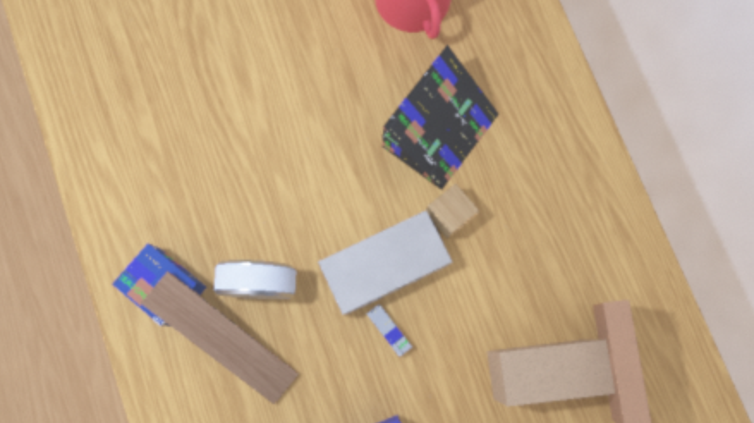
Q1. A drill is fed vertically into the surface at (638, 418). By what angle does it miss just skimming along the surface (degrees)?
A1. 76

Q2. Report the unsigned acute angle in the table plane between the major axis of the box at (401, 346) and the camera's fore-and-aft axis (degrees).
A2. 39

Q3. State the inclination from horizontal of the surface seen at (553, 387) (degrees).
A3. 0

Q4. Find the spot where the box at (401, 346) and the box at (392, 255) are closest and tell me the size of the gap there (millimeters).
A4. 6

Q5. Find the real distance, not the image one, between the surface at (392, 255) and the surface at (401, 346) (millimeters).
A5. 101

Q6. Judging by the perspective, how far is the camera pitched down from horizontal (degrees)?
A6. 79

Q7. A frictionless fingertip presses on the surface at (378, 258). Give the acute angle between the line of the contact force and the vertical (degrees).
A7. 0

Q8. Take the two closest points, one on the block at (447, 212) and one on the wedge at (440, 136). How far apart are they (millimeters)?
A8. 7

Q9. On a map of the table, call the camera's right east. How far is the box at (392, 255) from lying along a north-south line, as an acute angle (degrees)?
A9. 63

